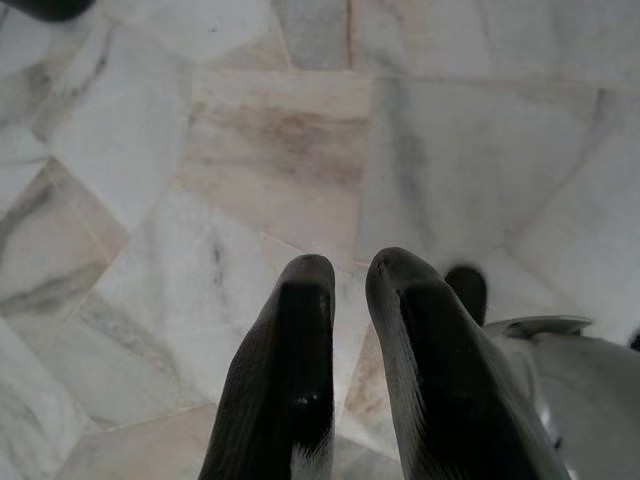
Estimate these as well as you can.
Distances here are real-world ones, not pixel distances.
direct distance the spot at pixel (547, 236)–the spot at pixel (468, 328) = 25.7 inches
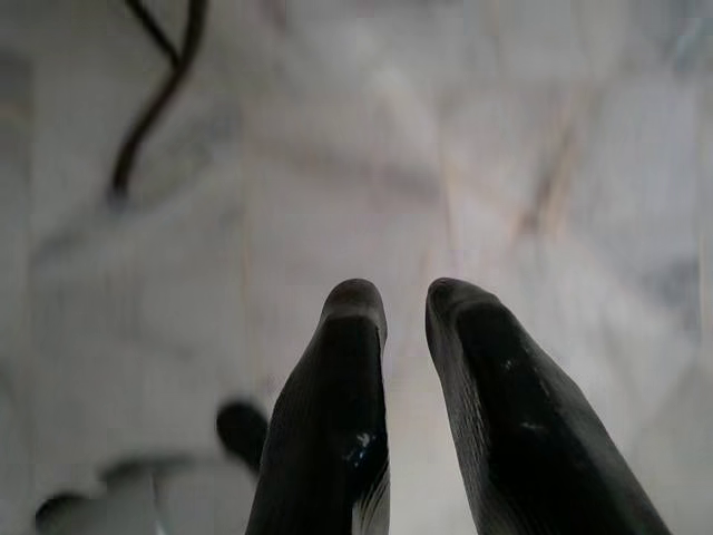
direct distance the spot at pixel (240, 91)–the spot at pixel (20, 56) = 18.0 inches
